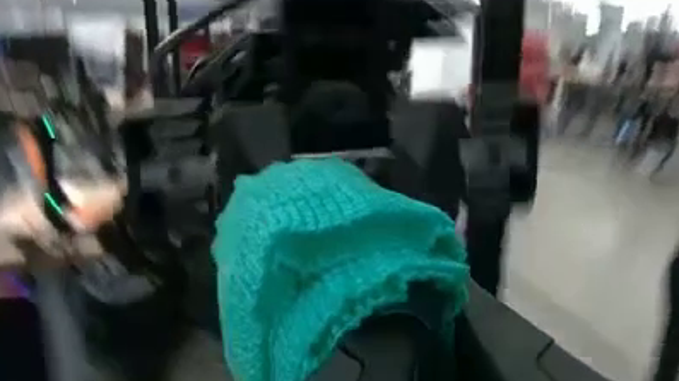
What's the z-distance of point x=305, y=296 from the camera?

The depth is 9.4cm.

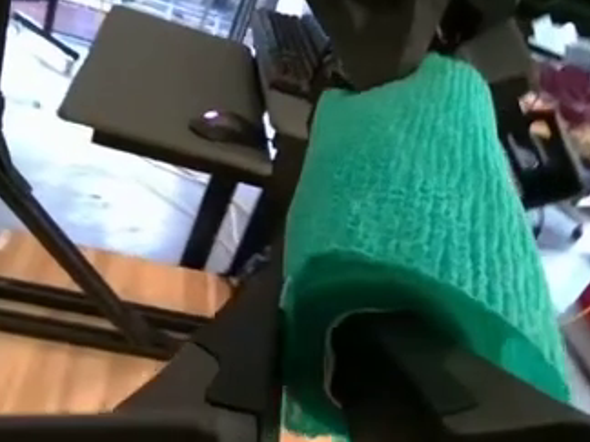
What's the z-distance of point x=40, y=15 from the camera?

The depth is 296.4cm.

